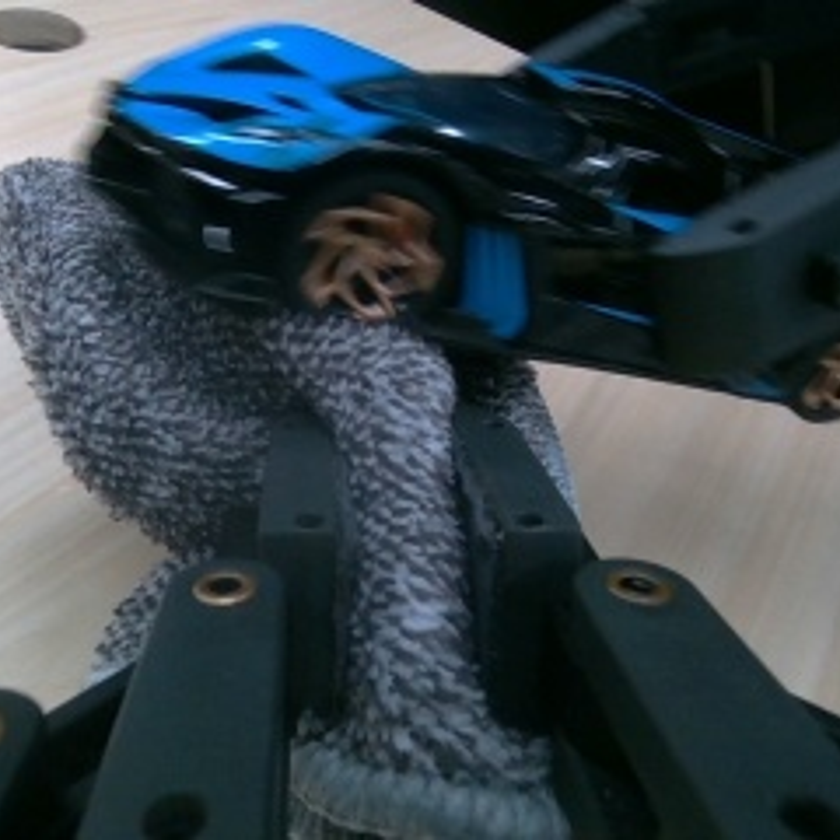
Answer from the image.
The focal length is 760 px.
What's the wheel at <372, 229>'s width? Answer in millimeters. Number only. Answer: 22
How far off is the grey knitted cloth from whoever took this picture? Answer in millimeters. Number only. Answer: 99
